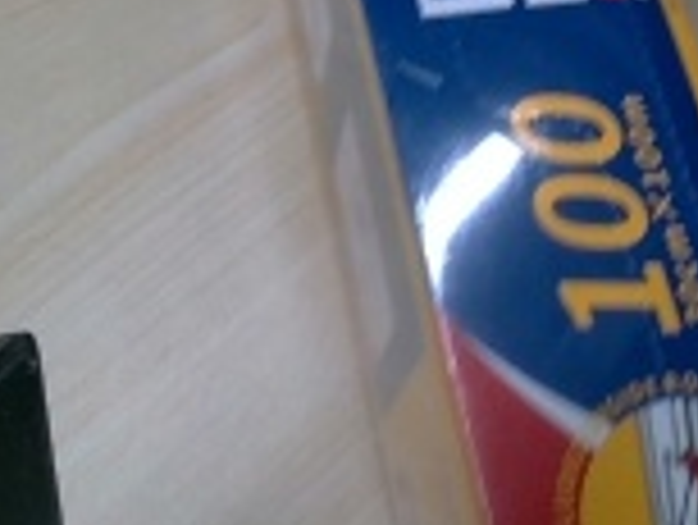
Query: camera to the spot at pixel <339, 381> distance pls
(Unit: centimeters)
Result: 17.4 cm
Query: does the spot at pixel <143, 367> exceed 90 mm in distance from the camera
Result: yes
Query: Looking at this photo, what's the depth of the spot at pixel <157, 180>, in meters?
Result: 0.184 m
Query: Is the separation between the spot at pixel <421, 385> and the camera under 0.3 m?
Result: yes
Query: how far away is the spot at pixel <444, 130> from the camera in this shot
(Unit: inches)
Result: 5.3 in
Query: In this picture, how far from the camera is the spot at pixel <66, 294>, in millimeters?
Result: 173 mm
